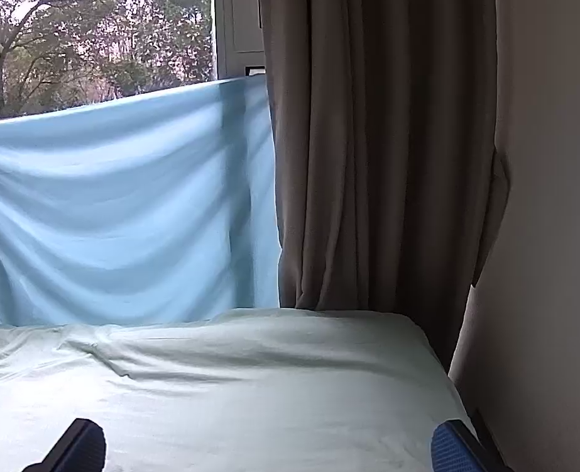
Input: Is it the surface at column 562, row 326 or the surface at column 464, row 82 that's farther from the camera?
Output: The surface at column 464, row 82
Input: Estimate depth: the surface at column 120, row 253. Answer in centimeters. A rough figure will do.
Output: 102 cm
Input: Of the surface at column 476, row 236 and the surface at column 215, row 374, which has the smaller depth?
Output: The surface at column 215, row 374
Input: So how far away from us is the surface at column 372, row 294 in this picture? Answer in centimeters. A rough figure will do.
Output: 96 cm
